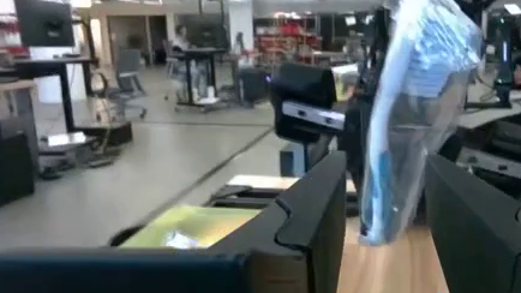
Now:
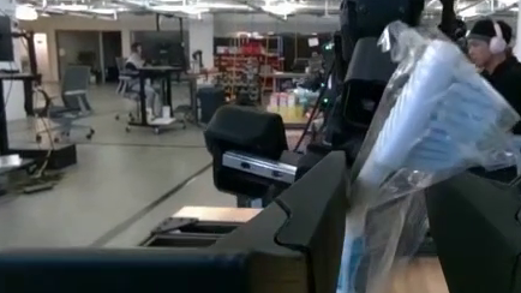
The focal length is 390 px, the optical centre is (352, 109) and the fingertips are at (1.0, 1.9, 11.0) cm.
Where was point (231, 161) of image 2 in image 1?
[289, 110]
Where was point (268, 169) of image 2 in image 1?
[322, 117]
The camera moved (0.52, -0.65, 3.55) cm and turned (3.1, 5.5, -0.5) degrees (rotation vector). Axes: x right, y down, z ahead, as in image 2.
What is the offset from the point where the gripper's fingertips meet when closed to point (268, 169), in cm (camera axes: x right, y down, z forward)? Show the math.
In image 1: (322, 117)
Lens distortion: too large to triangulate
Estimated depth ≈ 23.9 cm
Right of the camera = (x - centre x) · depth / focal length = (268 - 352) · 23.9 / 390 = -5.1 cm
Down from the camera = (y - centre y) · depth / focal length = (169 - 109) · 23.9 / 390 = 3.7 cm
Offset = (right, down, depth) - fingertips = (-5.1, 3.7, 23.9) - (1.0, 1.9, 11.0) = (-6.1, 1.8, 12.9) cm
If I closed now, would that point be between the fingertips? no
